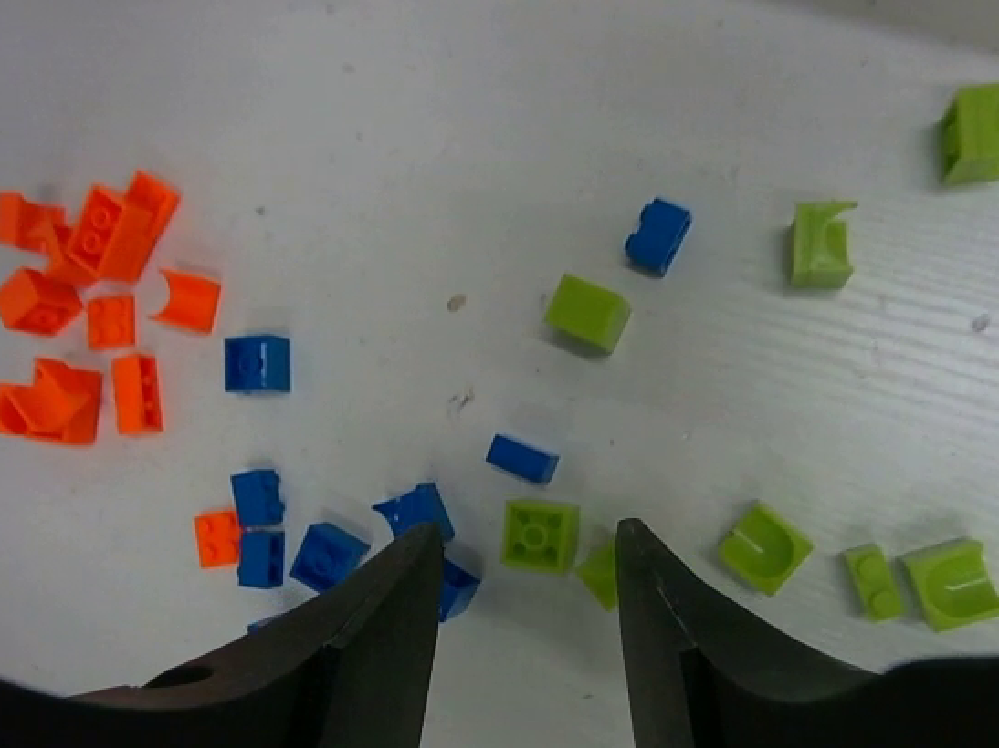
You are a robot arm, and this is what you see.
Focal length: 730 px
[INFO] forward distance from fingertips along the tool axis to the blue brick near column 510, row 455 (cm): 3.5
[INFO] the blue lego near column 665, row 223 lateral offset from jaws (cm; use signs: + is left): -3.3
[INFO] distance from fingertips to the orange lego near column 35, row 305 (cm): 17.9
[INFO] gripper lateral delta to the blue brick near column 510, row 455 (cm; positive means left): +0.6
